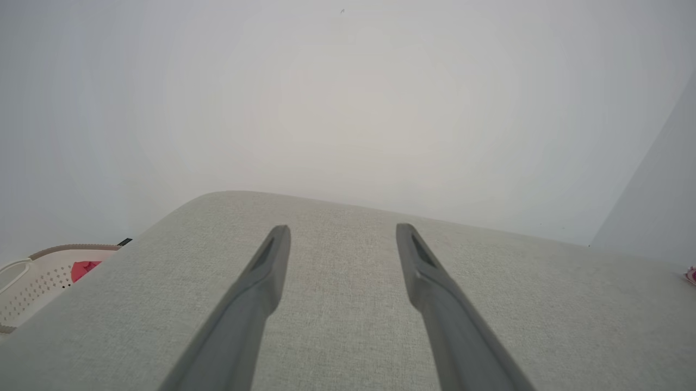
<question>What's the camera depth reading for the surface at (x=356, y=307) in centimetres?</question>
<answer>26.0 cm.</answer>
<question>Checking: how far is the surface at (x=170, y=113) from my camera right now in centimetres?</question>
<answer>51.2 cm.</answer>
<question>Say the depth of the surface at (x=104, y=79). Report lengths in centimetres.</question>
<answer>49.0 cm.</answer>
<question>From where this photo was taken, how far away is the surface at (x=304, y=73) in centimetres?</question>
<answer>46.5 cm.</answer>
<question>How far is the surface at (x=479, y=48) from me, looking through this camera in centimetres?</question>
<answer>43.7 cm.</answer>
